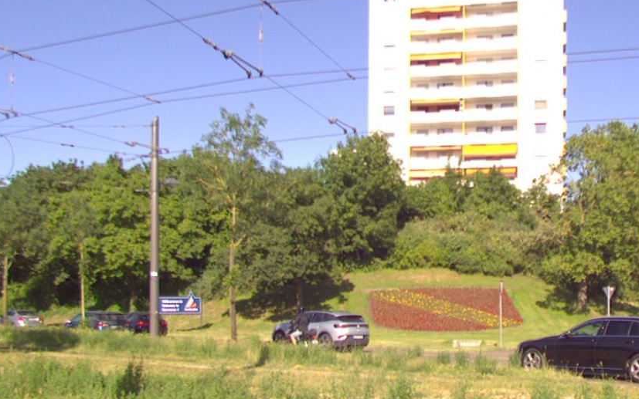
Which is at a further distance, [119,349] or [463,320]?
[463,320]

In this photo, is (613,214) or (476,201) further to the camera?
(476,201)

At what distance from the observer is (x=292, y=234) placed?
45.0m

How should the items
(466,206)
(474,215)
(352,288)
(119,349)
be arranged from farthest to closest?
(466,206) > (474,215) > (352,288) > (119,349)

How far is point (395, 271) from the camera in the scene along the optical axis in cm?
5407

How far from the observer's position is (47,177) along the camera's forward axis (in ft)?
209

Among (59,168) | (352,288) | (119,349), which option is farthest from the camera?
(59,168)

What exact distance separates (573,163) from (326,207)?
50.0ft

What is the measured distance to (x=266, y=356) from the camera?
19.9 meters

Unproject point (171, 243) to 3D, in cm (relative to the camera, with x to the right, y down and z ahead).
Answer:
(-1021, 309, 5545)

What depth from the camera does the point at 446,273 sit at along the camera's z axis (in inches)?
2091

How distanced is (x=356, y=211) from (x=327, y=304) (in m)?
7.14

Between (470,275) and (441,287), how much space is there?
2924 mm

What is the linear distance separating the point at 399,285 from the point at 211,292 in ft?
40.7

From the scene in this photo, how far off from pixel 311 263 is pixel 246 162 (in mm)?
18887

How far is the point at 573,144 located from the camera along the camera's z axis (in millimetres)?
45700

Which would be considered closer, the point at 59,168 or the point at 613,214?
the point at 613,214

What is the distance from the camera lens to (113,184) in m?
57.5

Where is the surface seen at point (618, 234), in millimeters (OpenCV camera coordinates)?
(17116, 1839, 42620)

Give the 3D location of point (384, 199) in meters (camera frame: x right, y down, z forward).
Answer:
(4.53, -0.01, 53.19)

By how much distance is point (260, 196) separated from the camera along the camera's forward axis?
2495 centimetres

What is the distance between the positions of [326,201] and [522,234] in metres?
18.9

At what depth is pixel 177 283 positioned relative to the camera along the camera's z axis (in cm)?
5885
